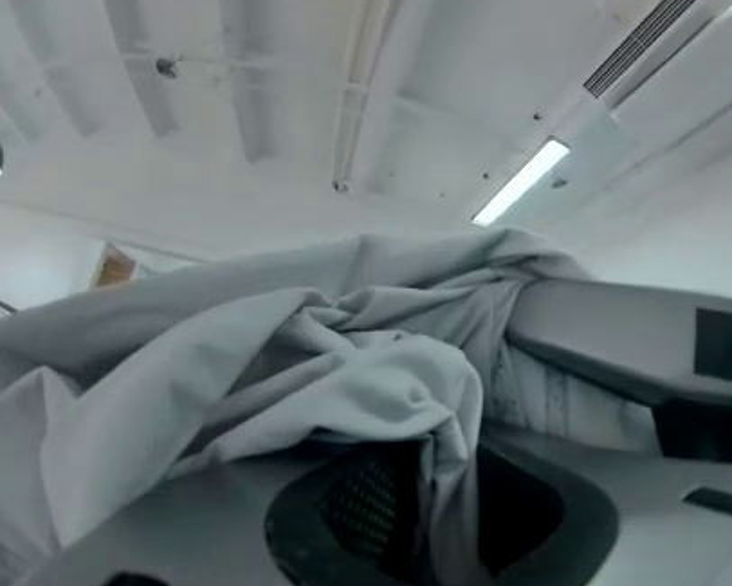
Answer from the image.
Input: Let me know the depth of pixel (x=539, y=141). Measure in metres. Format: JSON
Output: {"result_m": 1.82}
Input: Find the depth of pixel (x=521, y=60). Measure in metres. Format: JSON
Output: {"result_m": 1.37}
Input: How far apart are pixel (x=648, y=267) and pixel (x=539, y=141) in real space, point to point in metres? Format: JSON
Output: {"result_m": 1.59}
